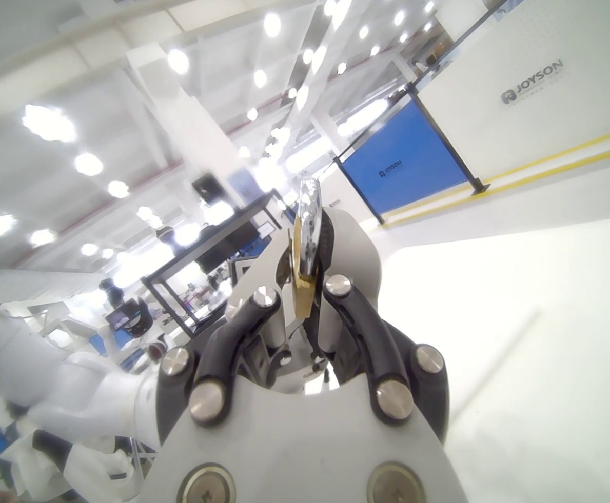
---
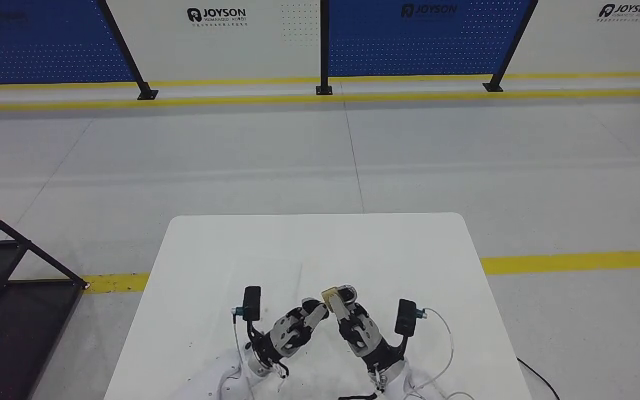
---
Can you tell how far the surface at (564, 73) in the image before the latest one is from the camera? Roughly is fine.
About 1.3 m.
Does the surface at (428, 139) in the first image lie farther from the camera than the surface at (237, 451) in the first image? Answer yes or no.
Yes.
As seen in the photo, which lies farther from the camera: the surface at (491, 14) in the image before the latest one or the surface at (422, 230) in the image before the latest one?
The surface at (422, 230) in the image before the latest one.
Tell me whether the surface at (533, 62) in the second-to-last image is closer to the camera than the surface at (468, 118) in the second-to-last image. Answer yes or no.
Yes.
